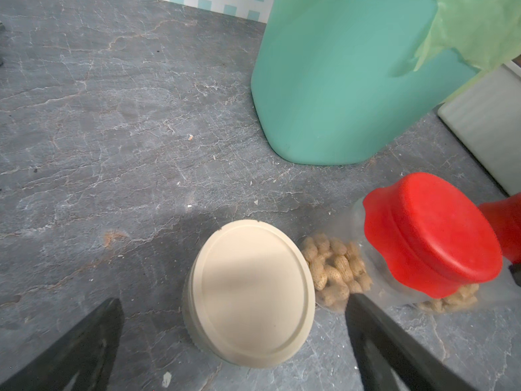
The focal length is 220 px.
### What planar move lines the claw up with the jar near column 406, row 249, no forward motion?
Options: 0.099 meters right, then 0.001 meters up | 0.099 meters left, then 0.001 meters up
0.099 meters right, then 0.001 meters up

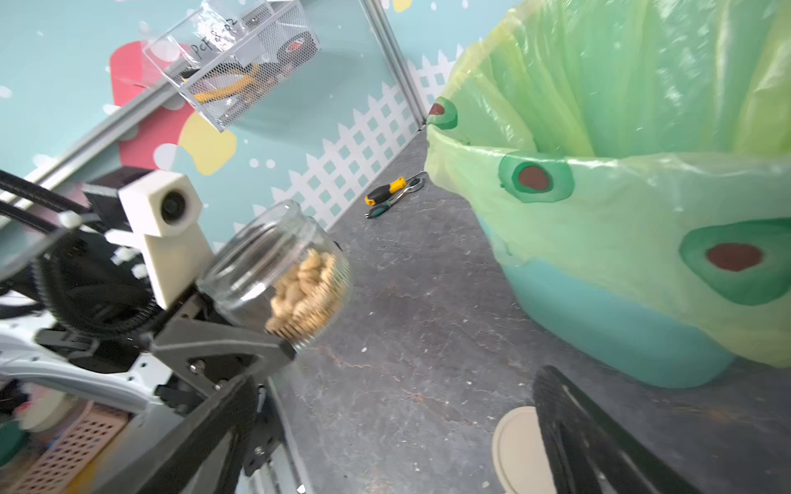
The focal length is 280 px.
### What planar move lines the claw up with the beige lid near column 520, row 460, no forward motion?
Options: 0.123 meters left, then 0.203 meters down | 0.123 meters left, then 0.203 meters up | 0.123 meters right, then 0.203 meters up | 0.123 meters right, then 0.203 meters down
0.123 meters right, then 0.203 meters down

